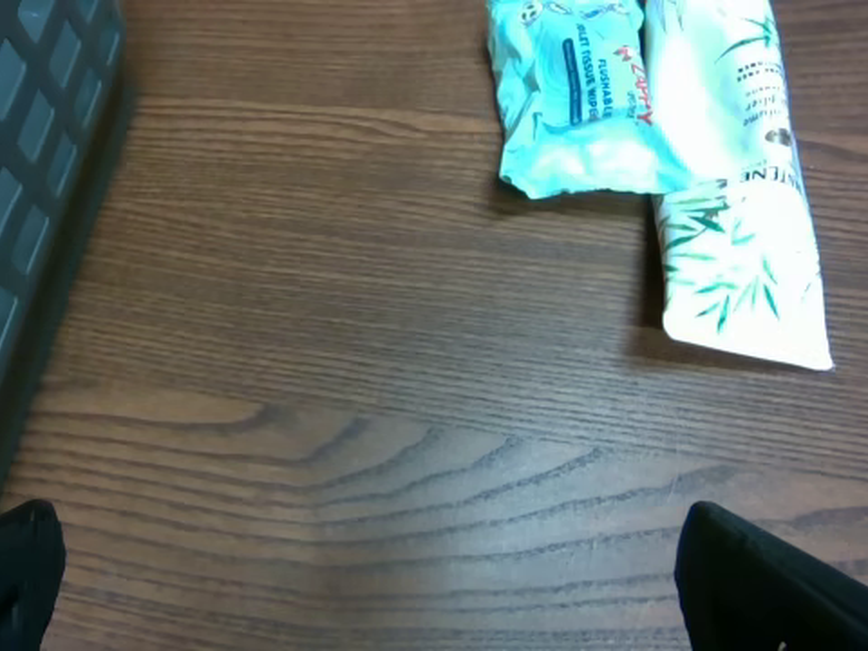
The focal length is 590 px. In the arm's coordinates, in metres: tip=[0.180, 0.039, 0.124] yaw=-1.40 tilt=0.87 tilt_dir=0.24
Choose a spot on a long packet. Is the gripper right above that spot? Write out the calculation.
Long packet: at (738, 237)
Where the gripper would land: (386, 562)
Error right in the picture ≈ 0.138 m
Error up in the picture ≈ 0.115 m
Picture right, in the arm's axes = (cos(yaw), sin(yaw)) = (cos(-1.40), sin(-1.40)) = (0.170, -0.985)
Picture up, in the arm's axes = (-sin(yaw), cos(yaw)) = (0.985, 0.170)
Move = error right × picture right + error up × picture up = 0.138 × (0.170, -0.985) + 0.115 × (0.985, 0.170) = (0.137, -0.116) m
New position = tip + move = (0.180, 0.039) + (0.137, -0.116) = (0.317, -0.077) m
Distance to move = √(0.137² + (-0.116)²) = 0.180 m
Lined up (within 0.02 m)? 0.180 ≥ 0.02, so no
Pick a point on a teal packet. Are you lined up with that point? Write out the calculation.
Teal packet: at (584, 145)
Where the gripper would land: (386, 562)
Error right in the picture ≈ 0.086 m
Error up in the picture ≈ 0.161 m
Picture right, in the arm's axes = (cos(yaw), sin(yaw)) = (cos(-1.40), sin(-1.40)) = (0.170, -0.985)
Picture up, in the arm's axes = (-sin(yaw), cos(yaw)) = (0.985, 0.170)
Move = error right × picture right + error up × picture up = 0.086 × (0.170, -0.985) + 0.161 × (0.985, 0.170) = (0.173, -0.057) m
New position = tip + move = (0.180, 0.039) + (0.173, -0.057) = (0.353, -0.018) m
Distance to move = √(0.173² + (-0.057)²) = 0.182 m
Lined up (within 0.02 m)? 0.182 ≥ 0.02, so no
